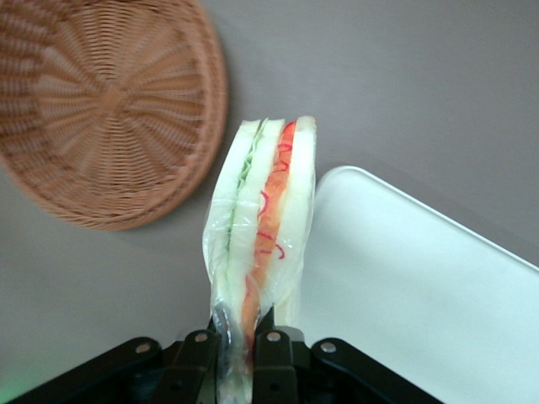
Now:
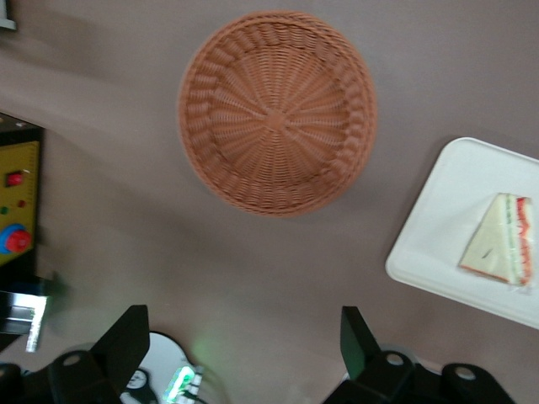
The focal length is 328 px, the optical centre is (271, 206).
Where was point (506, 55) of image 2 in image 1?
[410, 66]
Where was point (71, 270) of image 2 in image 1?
out of view
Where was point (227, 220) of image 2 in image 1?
[48, 224]
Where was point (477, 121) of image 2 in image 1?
[370, 147]
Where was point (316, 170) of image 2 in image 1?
[158, 176]
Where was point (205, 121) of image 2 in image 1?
[24, 85]
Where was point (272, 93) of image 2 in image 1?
[112, 62]
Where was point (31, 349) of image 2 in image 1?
out of view
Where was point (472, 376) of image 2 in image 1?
on the gripper
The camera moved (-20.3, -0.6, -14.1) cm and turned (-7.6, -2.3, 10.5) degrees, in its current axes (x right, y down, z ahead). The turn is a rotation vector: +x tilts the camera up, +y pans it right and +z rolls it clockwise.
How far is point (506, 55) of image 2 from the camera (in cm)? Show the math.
Same point in image 1: (410, 66)
Lens distortion: small
Corrected for the turn = (410, 66) rotated by (7.6, 2.3, -10.5) degrees = (402, -19)
Shift in x = 402 - 506 = -104 px
Pixels from centre = 402 - 271 = 131 px
Depth = (focal length × move right - pixels from centre × move ahead) / shift = (328 × (-20.3) - 131 × (-14.1)) / (-104) = (-6658.4 - (-1847.1)) / (-104) = -4811.3 / (-104) = 46.3 cm
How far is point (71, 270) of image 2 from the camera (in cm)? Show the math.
Same point in image 1: out of view, so can't triangulate
Estimated depth ≈ 68.6 cm
